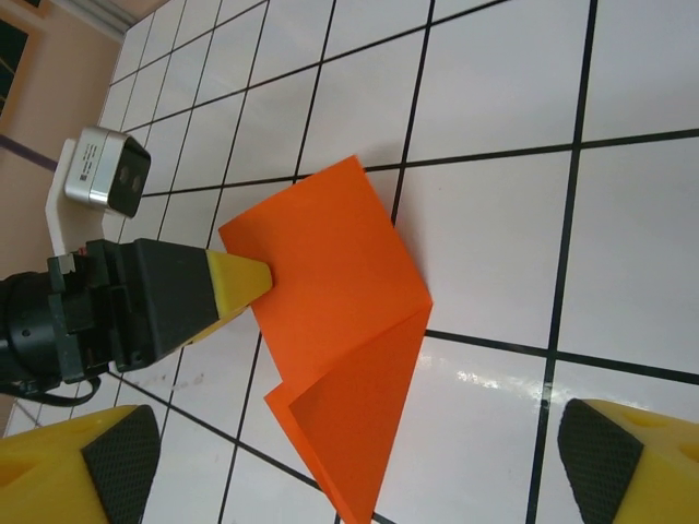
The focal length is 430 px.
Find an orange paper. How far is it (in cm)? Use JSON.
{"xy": [343, 316], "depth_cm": 23.9}
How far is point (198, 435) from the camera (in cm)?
33.6
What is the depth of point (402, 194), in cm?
26.5
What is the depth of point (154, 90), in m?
0.564
